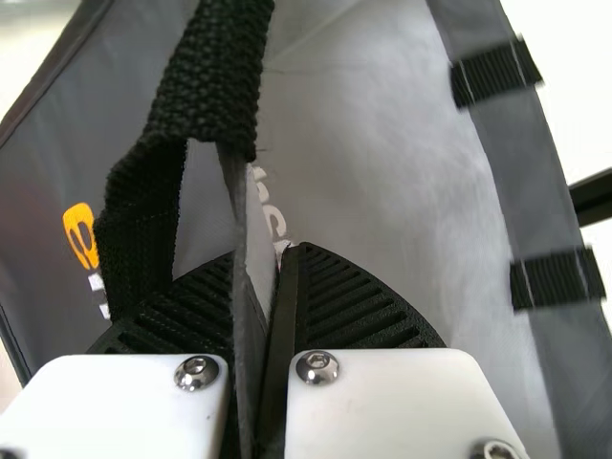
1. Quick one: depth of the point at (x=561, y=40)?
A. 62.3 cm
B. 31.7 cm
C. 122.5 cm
B
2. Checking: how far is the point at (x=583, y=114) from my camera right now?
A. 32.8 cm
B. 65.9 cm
A
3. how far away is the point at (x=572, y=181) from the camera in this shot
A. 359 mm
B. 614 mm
A
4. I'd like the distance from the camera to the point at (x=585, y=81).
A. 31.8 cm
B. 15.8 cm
A
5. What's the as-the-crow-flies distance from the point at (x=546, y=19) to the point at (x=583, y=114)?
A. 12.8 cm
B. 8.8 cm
B
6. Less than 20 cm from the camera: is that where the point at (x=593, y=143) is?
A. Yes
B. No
B
